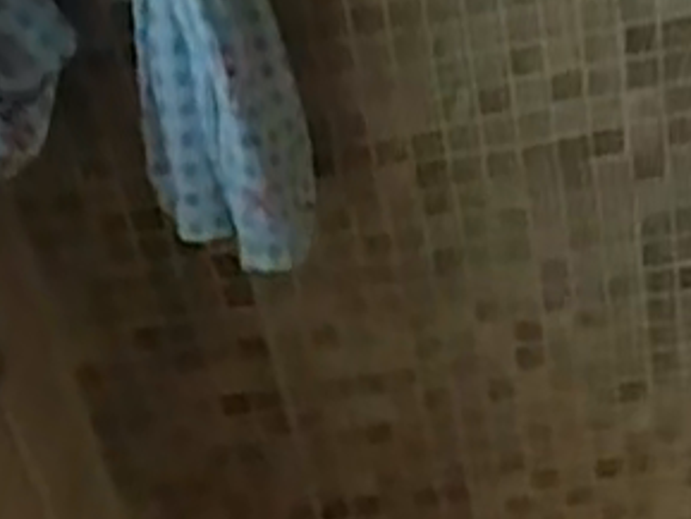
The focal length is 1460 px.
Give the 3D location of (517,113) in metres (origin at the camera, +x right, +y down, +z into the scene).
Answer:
(0.120, -0.102, 1.012)

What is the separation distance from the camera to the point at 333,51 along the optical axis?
935 millimetres

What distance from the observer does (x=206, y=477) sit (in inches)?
47.92

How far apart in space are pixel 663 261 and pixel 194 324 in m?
0.360

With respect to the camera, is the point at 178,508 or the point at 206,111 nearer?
the point at 206,111

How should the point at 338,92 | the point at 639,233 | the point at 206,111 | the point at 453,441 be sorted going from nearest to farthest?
the point at 206,111, the point at 338,92, the point at 639,233, the point at 453,441

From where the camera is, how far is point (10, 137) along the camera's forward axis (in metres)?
0.902

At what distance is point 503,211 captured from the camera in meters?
1.070

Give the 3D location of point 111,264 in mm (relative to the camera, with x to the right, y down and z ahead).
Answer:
(-172, 3, 1080)

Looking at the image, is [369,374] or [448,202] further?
[369,374]

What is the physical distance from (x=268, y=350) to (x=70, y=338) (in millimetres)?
151

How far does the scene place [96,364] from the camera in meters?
1.127

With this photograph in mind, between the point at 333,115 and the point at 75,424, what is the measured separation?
0.350 meters

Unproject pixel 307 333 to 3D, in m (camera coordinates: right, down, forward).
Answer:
(-0.029, 0.057, 1.131)

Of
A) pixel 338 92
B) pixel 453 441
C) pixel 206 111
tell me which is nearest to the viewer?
pixel 206 111

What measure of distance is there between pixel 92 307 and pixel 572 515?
448mm

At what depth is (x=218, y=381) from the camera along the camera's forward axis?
1.152m

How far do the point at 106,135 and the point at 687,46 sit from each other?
404 mm

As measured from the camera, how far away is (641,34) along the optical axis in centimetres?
98.6

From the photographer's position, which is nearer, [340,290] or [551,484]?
[340,290]

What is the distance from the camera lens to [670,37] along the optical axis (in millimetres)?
986

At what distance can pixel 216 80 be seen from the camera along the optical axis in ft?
2.786

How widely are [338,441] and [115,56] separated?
39.4 cm
